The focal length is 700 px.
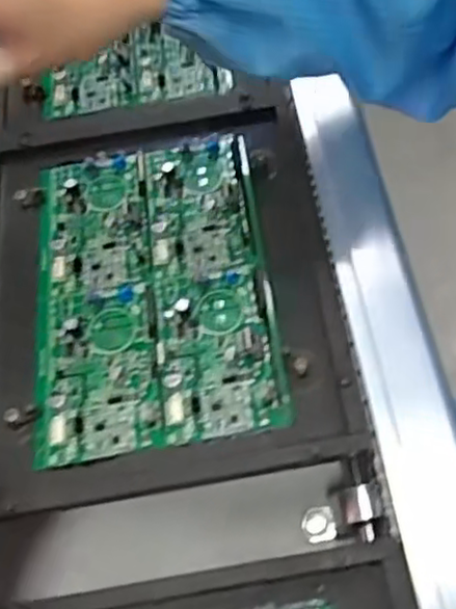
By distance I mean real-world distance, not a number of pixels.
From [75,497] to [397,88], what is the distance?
30.6cm

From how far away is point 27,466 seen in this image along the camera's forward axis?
0.427 m

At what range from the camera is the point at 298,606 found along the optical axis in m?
0.377

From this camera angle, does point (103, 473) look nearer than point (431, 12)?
No

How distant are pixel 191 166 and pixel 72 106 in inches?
4.74

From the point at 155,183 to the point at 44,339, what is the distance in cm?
13.4

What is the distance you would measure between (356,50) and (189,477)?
0.859 feet

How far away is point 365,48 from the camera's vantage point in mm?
388

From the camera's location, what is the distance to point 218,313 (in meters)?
0.453

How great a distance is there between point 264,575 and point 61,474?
12.7 centimetres

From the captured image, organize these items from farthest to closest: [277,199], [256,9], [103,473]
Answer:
[277,199]
[103,473]
[256,9]

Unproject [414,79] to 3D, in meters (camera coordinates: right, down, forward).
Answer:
(0.116, -0.140, 0.419)

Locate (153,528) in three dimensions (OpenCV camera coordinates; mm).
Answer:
(-51, 152, 509)

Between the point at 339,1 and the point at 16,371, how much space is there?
29.4 centimetres

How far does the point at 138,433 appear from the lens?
42.7cm

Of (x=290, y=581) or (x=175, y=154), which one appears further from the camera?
(x=175, y=154)

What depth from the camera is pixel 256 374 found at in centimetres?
43.2

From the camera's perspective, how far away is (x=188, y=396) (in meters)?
0.432

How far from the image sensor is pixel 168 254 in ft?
1.563

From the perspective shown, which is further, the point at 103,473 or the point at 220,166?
the point at 220,166

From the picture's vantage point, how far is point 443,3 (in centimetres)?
37.4

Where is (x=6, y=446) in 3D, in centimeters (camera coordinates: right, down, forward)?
(-13.0, 8.2, 43.3)

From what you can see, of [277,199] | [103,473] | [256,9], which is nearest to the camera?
[256,9]
